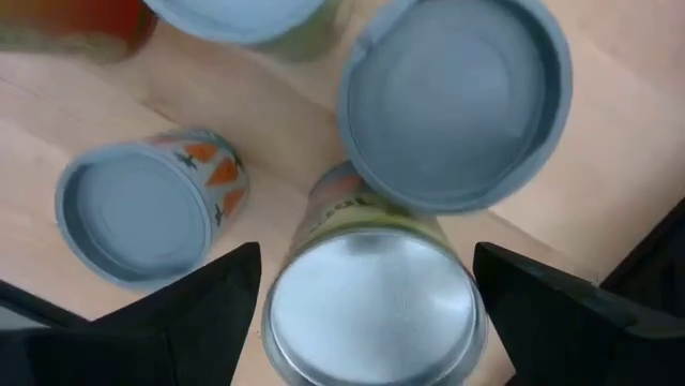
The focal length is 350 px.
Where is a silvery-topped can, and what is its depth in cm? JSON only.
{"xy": [369, 306], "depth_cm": 9.3}
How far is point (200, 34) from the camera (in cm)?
9.2
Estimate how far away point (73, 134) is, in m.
0.186
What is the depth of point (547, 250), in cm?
19.3
